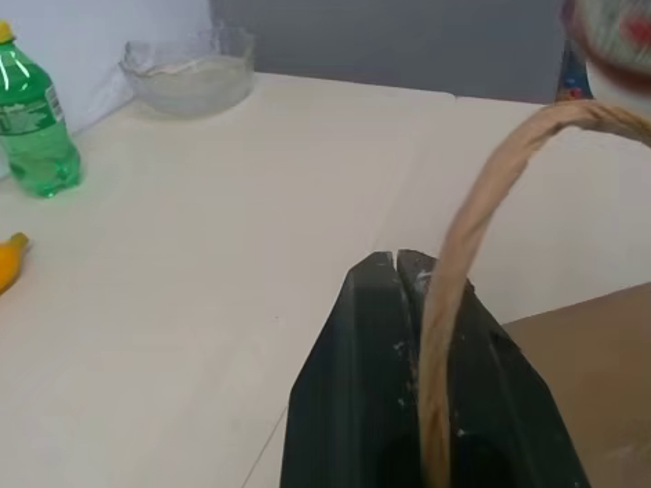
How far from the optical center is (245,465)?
0.304 m

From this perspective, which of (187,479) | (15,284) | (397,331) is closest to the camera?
(397,331)

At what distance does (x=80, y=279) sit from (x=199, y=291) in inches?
3.96

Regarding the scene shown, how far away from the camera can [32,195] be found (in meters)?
0.546

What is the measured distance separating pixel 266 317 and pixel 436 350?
0.331 metres

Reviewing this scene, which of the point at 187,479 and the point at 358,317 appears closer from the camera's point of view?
the point at 358,317

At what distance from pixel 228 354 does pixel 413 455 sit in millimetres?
318

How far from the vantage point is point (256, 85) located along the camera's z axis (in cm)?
71.1

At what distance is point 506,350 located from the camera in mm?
68

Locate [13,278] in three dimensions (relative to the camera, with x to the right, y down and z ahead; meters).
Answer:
(-0.242, 0.027, 0.438)

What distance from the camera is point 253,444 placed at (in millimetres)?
313

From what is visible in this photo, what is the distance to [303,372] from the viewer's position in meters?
0.070

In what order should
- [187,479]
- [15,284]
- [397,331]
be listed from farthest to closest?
1. [15,284]
2. [187,479]
3. [397,331]

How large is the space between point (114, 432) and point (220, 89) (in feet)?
1.425

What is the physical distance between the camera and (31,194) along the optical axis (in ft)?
1.798

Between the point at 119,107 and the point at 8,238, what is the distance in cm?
25.6

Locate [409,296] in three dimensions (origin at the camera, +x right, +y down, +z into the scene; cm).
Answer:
(1.2, 0.7, 7.5)

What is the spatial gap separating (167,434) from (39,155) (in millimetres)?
322

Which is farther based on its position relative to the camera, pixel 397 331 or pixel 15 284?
pixel 15 284

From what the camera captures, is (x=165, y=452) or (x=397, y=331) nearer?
(x=397, y=331)

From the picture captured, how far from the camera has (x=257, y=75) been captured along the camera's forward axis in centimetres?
73.9

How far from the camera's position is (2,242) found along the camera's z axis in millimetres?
445

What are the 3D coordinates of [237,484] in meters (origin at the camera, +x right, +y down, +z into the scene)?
(-0.046, 0.127, 0.296)
